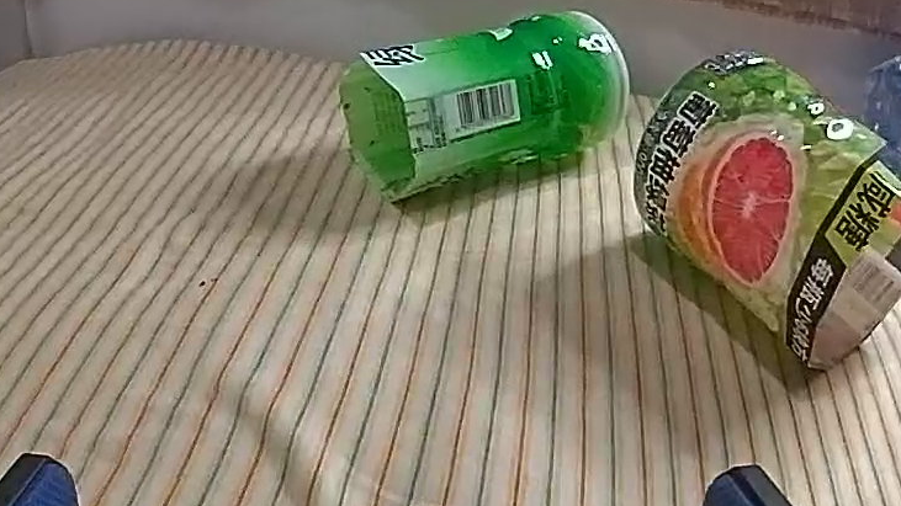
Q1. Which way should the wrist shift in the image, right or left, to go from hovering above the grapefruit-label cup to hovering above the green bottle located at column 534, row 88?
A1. left

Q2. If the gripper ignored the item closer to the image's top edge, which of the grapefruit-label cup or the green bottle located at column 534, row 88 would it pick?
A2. the grapefruit-label cup

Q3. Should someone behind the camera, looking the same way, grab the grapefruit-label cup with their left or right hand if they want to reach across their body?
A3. left

